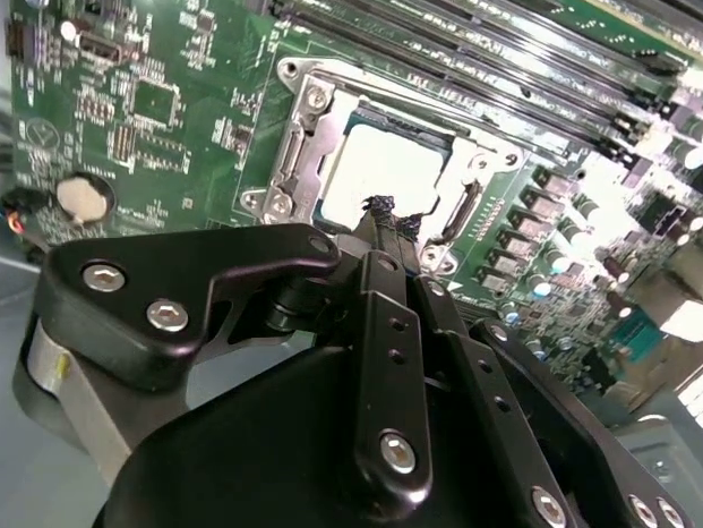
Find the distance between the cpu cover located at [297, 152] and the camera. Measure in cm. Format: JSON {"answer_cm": 17.5}
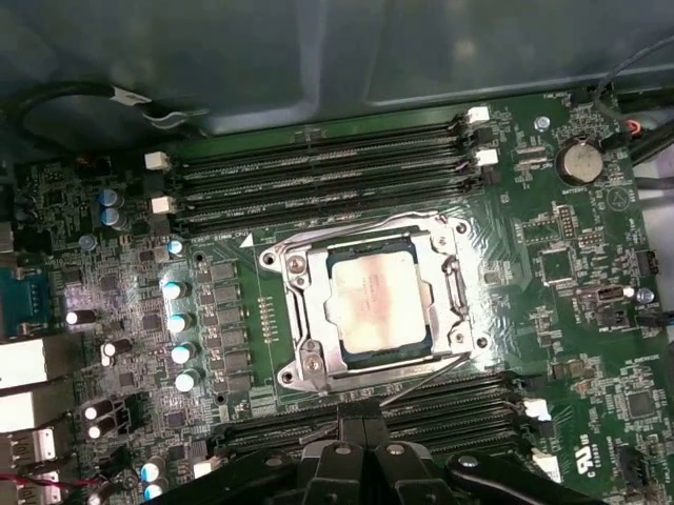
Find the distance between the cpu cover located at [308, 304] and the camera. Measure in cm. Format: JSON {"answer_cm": 19.3}
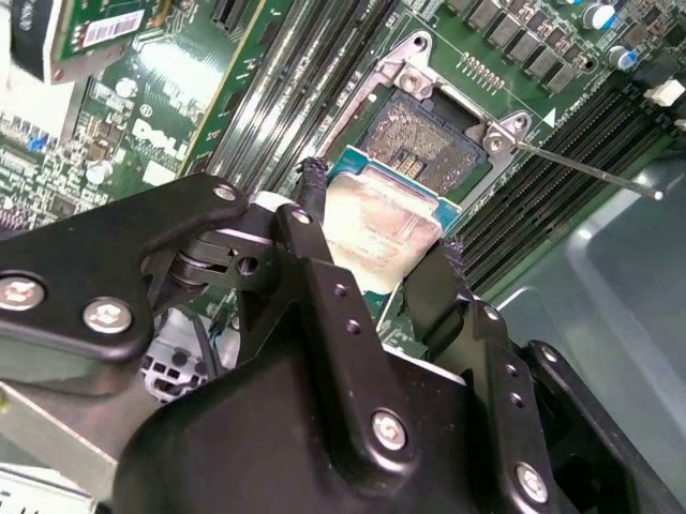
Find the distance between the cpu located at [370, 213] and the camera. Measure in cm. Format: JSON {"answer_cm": 14.1}
